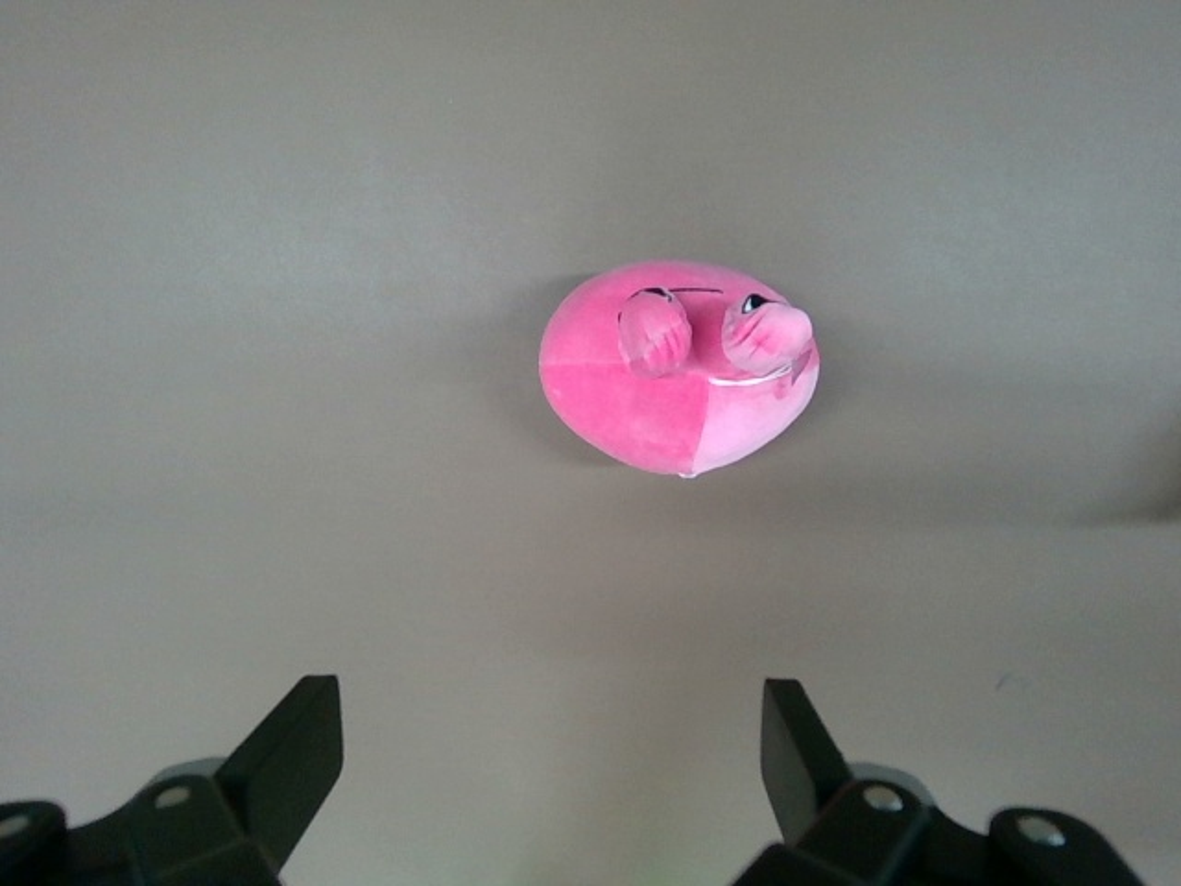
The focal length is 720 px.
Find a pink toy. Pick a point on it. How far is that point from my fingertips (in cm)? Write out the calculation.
Where the fingertips would meet: pixel (551, 721), depth: about 16.4 cm
Pink toy: pixel (678, 364), depth: about 39.2 cm
Forward = object depth - fingertip depth = 39.2 - 16.4 = 22.8 cm
Right of the fingertips: about 5.5 cm
Down from the fingertips: about -11.0 cm
Distance = sqrt(forward^2 + right^2 + down^2) = sqrt(22.8^2 + 5.5^2 + (-11.0)^2) = 25.9 cm
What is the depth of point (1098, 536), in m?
0.603
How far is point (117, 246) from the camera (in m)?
0.546
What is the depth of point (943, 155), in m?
0.539
